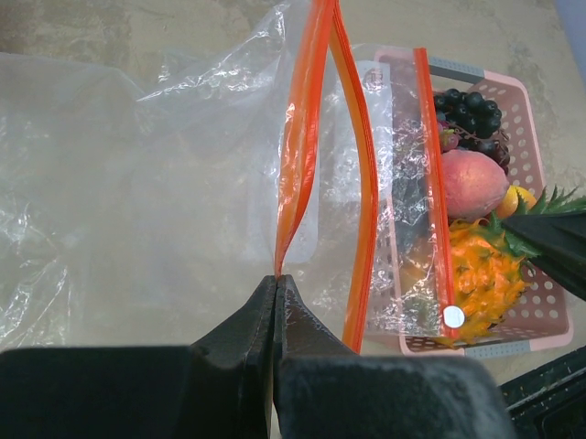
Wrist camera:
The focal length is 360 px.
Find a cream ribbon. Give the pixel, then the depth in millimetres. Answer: I can't answer that: there isn't a cream ribbon in the photo.
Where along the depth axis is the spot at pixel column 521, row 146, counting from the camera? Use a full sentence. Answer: The camera is separated from the spot at pixel column 521, row 146 by 409 millimeters.
